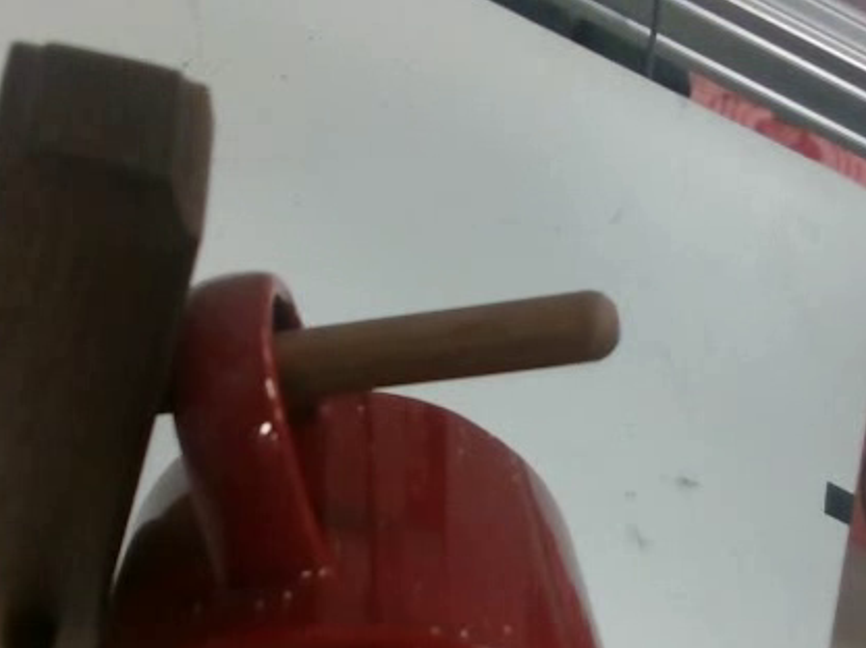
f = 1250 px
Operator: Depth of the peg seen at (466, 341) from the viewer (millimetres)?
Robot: 147 millimetres
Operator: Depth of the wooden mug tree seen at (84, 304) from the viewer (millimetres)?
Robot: 138 millimetres
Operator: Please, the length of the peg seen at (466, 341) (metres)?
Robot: 0.041 metres
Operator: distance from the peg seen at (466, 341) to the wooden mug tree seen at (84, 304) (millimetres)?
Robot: 44 millimetres
